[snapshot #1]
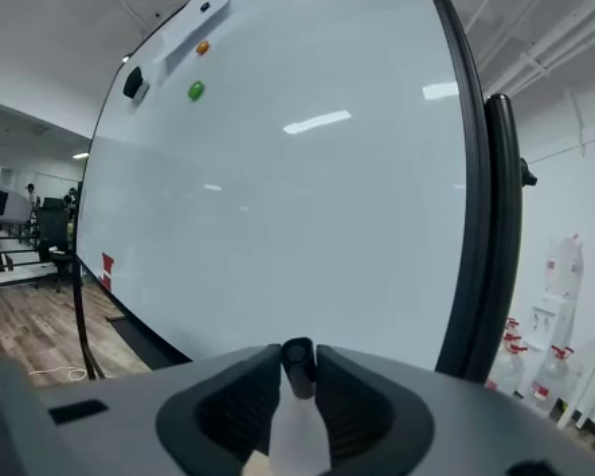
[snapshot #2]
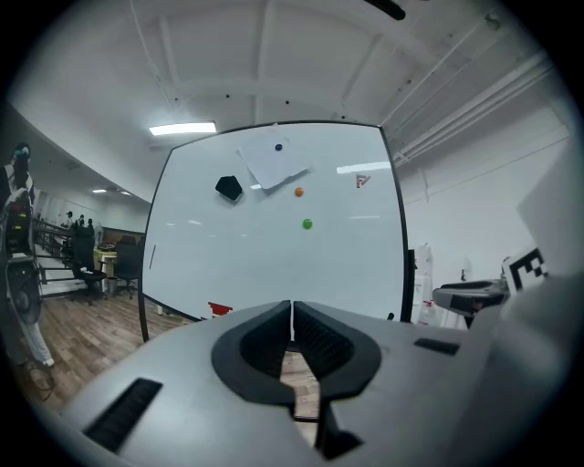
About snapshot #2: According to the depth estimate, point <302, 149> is 52.5 cm from the camera.
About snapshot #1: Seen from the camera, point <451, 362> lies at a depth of 11.7 cm.
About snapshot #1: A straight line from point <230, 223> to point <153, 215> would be 18.0 cm long.
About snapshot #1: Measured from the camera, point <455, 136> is 12.7 cm away.
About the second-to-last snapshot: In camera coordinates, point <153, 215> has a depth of 29.2 cm.
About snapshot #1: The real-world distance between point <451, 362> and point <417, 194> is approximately 13.2 cm.
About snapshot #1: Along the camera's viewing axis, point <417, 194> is 13.9 cm out.
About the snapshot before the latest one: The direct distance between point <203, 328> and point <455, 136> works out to 32.5 cm.
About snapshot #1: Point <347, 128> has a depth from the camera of 16.6 cm.
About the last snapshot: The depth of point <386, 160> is 47.4 cm.
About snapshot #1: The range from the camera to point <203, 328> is 22.7 cm.
